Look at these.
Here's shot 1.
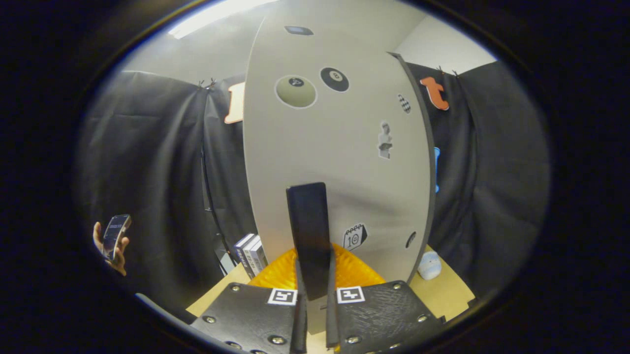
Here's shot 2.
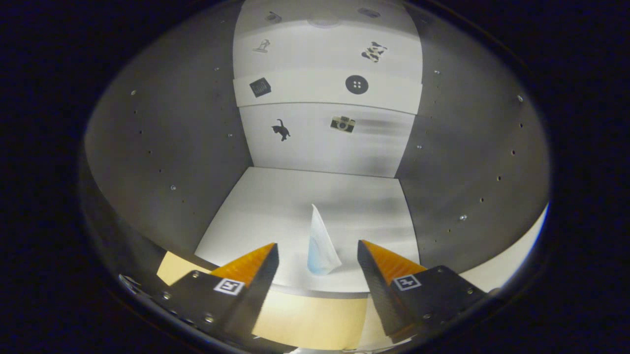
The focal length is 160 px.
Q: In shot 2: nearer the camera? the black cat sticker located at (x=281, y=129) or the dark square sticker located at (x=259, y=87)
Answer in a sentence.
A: Weighing the black cat sticker located at (x=281, y=129) against the dark square sticker located at (x=259, y=87) for camera distance, the nearer is the dark square sticker.
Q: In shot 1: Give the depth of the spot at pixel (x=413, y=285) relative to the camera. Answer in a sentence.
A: From the look of it, the spot at pixel (x=413, y=285) is 38.7 cm from the camera.
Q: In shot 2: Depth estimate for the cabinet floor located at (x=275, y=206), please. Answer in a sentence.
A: The camera is separated from the cabinet floor located at (x=275, y=206) by 27.4 cm.
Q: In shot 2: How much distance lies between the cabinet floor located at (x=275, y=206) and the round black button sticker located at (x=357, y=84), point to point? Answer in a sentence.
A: A string stretched from the cabinet floor located at (x=275, y=206) to the round black button sticker located at (x=357, y=84) would measure 28.0 cm.
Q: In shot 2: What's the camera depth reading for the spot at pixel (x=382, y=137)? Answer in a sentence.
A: From the lens, the spot at pixel (x=382, y=137) is about 28.3 cm away.
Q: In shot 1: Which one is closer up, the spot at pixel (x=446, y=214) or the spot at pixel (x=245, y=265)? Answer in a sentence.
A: The nearer to the camera, of the spot at pixel (x=446, y=214) and the spot at pixel (x=245, y=265), is the spot at pixel (x=245, y=265).
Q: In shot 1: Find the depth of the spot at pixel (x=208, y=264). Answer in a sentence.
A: Relative to the camera, the spot at pixel (x=208, y=264) sits at a depth of 62.6 cm.
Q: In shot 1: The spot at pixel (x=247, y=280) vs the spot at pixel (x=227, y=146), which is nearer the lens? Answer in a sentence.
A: Of the two, the spot at pixel (x=247, y=280) and the spot at pixel (x=227, y=146), the one nearest the camera is the spot at pixel (x=247, y=280).
